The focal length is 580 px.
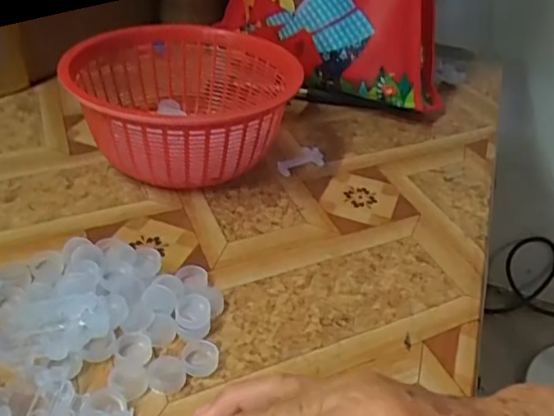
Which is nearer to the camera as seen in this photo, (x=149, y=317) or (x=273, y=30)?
(x=149, y=317)

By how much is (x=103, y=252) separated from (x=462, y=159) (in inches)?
14.21

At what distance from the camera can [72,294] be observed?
338 millimetres

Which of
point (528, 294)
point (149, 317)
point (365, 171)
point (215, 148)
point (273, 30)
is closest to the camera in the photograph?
point (149, 317)

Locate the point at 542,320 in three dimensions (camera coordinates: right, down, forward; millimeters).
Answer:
(766, 323, 1684)

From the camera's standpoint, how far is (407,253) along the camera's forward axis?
1.412 feet

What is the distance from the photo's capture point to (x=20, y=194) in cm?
44.8

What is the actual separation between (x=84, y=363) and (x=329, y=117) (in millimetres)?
407

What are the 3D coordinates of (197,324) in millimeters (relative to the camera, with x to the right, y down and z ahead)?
(-47, 69, 344)

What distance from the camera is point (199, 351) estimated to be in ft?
1.101

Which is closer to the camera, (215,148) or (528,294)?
(215,148)

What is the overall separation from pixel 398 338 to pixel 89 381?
181 millimetres

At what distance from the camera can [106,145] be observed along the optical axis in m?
0.460

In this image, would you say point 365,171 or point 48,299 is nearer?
point 48,299

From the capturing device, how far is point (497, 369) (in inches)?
60.23

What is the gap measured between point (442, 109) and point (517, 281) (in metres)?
1.275

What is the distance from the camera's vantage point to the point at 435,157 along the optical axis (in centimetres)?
57.7

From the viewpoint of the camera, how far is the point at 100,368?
320 millimetres

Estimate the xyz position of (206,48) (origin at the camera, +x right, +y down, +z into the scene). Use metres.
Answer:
(-0.070, -0.158, 0.578)

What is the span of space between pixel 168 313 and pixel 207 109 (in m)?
0.296

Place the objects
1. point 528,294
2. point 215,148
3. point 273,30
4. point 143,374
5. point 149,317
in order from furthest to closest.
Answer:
point 528,294 > point 273,30 > point 215,148 > point 149,317 > point 143,374

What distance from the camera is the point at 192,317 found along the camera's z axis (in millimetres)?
345

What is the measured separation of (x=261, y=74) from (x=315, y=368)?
31.8cm
